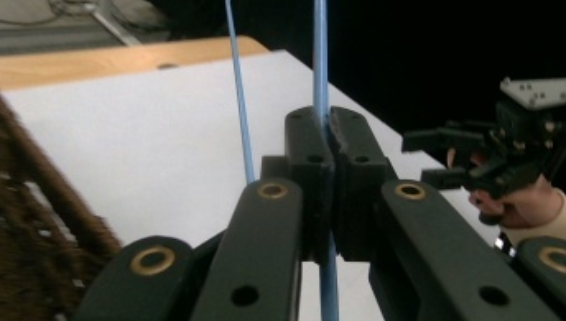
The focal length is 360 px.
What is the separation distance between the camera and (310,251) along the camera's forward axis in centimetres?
9.4

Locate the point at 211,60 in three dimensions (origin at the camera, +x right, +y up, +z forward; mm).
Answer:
(-126, 177, 640)

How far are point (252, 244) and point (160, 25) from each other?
2231 mm

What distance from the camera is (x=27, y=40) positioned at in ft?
5.115

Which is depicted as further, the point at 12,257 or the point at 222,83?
the point at 222,83

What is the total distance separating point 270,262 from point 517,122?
36.9 centimetres

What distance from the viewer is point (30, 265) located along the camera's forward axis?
0.262 m

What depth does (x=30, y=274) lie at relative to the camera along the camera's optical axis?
10.18 inches

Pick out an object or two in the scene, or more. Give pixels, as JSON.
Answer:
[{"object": "blue wire", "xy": [321, 63]}]

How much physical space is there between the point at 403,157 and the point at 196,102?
12.90 inches

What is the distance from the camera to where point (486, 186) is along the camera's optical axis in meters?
0.329

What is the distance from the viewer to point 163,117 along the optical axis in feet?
1.457

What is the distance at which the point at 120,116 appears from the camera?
42.2cm

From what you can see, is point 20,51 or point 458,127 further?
point 20,51

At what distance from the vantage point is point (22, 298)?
24.5cm

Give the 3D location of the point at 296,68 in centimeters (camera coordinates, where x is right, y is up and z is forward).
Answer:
(2.7, 17.6, 68.7)

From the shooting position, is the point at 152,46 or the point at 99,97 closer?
the point at 99,97

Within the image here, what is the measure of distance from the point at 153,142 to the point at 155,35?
1.752 m
